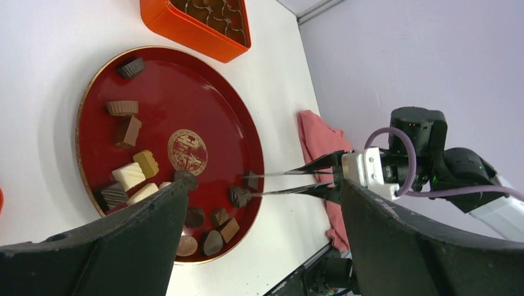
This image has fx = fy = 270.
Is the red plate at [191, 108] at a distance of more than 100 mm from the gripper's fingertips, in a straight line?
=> Yes
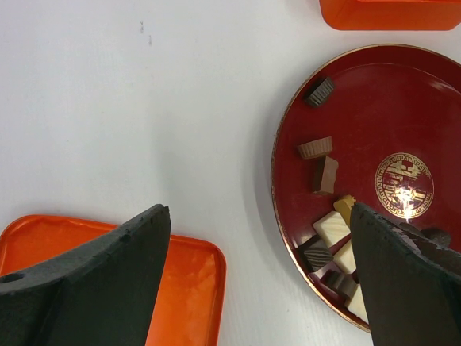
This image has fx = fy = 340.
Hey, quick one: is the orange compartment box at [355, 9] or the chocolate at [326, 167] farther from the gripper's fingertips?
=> The orange compartment box
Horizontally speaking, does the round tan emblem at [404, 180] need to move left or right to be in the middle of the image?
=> Left
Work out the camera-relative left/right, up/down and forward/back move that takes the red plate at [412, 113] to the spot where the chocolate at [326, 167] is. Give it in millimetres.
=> 107 mm to the left, 59 mm down, 55 mm back
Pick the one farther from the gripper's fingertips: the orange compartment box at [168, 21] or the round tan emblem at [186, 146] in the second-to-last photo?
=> The orange compartment box
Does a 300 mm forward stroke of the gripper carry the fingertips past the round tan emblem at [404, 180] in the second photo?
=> Yes
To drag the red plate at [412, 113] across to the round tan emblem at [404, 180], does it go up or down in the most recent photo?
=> Down
